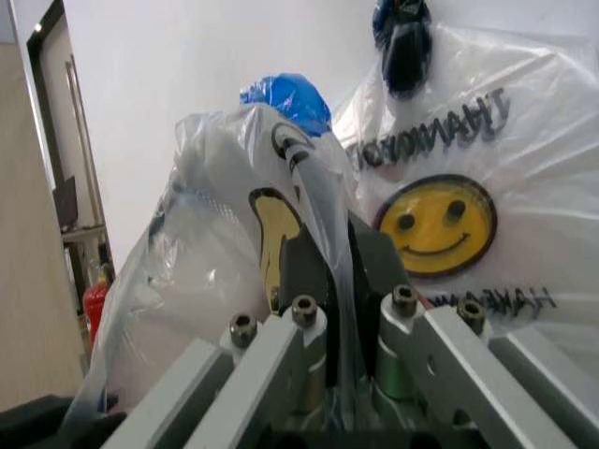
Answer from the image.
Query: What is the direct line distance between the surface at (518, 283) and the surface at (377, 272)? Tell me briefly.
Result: That's roughly 285 mm.
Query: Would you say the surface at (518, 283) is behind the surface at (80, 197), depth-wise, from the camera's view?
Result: Nope.
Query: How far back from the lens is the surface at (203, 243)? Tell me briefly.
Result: It's 189 mm away.
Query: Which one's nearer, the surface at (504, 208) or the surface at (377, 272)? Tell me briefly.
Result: The surface at (377, 272) is closest.
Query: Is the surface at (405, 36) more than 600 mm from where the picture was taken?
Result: Nope.
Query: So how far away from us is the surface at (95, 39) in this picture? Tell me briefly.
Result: Roughly 695 mm from the viewpoint.
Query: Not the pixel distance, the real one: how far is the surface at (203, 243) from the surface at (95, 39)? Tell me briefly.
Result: ~732 mm
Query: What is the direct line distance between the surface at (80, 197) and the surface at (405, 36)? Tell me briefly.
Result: Approximately 3982 mm.
